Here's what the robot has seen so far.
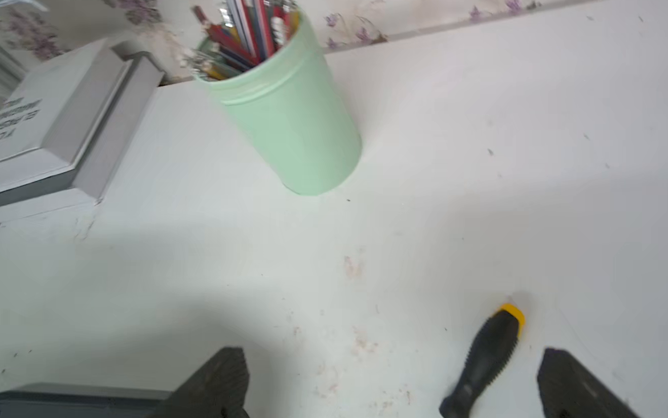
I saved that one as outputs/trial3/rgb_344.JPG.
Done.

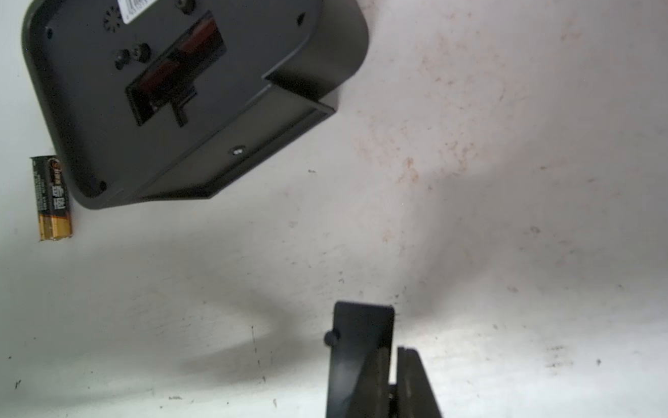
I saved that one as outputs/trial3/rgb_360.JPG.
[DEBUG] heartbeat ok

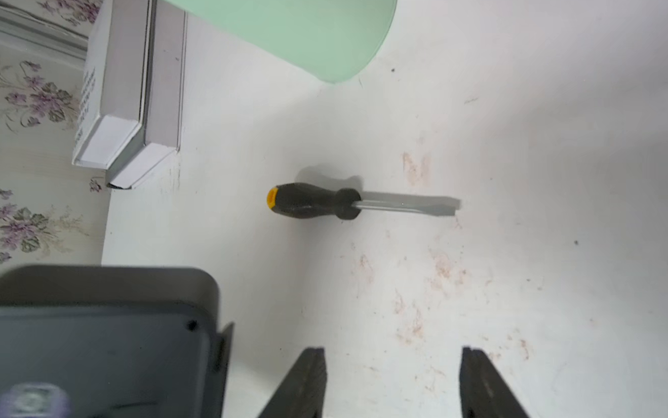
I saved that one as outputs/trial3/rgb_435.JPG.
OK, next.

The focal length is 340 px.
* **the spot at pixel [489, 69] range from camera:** 180 mm
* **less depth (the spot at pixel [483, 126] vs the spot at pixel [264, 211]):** the spot at pixel [483, 126]
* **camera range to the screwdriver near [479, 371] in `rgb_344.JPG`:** 234 mm
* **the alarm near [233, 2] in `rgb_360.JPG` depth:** 125 mm
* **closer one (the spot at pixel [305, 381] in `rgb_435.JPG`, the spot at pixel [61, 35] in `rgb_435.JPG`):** the spot at pixel [305, 381] in `rgb_435.JPG`
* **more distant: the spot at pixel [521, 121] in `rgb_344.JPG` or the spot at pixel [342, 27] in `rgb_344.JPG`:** the spot at pixel [342, 27] in `rgb_344.JPG`
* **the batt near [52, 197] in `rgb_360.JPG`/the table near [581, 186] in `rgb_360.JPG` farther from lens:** the batt
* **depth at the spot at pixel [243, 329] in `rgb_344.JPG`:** 345 mm
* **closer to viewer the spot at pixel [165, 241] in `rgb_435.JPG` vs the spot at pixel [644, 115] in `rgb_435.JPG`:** the spot at pixel [644, 115] in `rgb_435.JPG`
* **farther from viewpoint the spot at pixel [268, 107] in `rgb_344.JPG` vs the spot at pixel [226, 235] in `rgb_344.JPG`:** the spot at pixel [226, 235] in `rgb_344.JPG`
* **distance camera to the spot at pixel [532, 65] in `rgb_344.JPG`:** 364 mm
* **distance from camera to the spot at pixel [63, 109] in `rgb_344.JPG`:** 505 mm
